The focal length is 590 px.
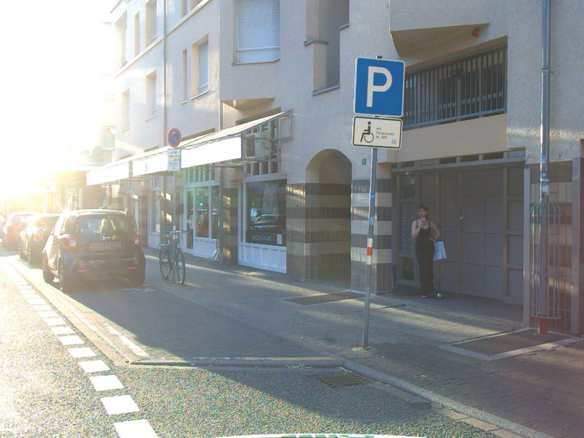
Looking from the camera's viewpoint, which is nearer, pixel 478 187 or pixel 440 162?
pixel 478 187

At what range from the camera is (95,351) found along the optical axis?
22.9 feet

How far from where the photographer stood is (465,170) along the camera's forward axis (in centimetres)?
1064

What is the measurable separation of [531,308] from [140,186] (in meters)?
19.1

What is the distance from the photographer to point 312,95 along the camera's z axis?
1247cm

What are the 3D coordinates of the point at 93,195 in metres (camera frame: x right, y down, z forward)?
(-13.71, -1.52, 40.84)

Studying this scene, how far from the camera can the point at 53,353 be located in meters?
6.75

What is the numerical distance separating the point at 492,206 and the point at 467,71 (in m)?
2.35

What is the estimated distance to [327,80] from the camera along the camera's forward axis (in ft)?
42.3

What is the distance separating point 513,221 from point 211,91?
10.4m

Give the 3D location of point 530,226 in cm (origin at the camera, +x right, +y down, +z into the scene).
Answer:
(315, 10, 775)

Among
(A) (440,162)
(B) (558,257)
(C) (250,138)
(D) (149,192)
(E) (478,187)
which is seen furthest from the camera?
(D) (149,192)

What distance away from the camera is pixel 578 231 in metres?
7.14

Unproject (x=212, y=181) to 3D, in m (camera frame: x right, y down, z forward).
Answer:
(-2.42, -1.09, 18.04)

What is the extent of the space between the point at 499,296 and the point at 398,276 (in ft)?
8.49

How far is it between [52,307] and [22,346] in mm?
3093

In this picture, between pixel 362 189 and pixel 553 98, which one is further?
pixel 362 189

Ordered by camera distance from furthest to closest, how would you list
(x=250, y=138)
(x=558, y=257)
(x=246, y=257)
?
1. (x=246, y=257)
2. (x=250, y=138)
3. (x=558, y=257)

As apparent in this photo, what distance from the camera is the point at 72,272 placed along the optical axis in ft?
37.6

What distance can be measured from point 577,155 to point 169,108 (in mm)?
15969

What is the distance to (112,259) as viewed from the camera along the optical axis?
11899 mm

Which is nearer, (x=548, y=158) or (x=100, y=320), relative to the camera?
(x=548, y=158)

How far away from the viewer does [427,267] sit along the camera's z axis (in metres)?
10.2
